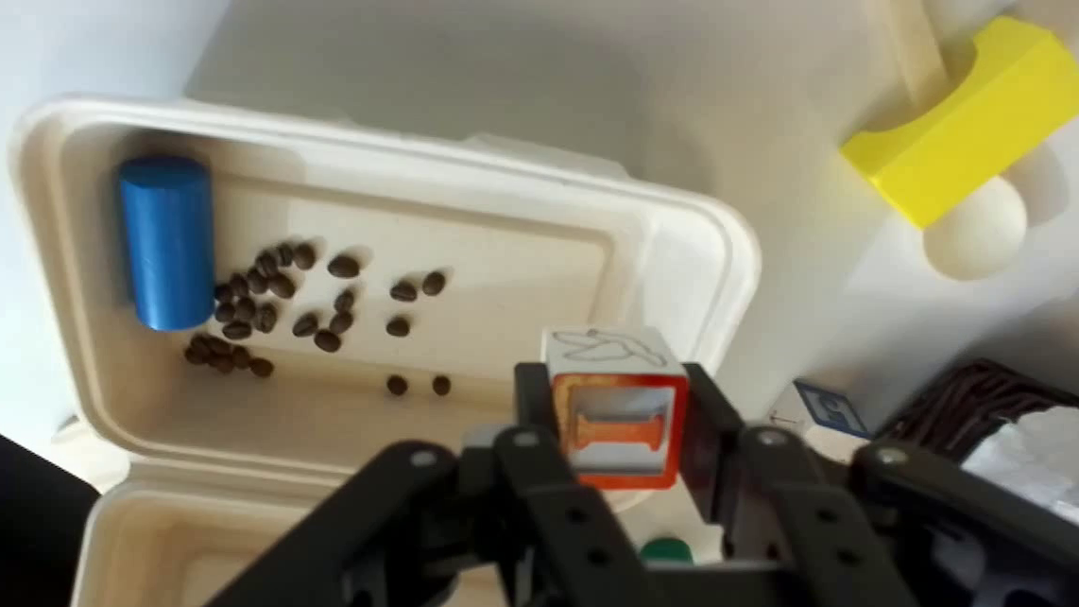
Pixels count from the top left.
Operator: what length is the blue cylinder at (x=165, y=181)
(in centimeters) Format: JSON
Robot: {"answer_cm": 6.5}
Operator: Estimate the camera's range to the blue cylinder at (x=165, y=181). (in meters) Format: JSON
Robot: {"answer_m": 0.235}
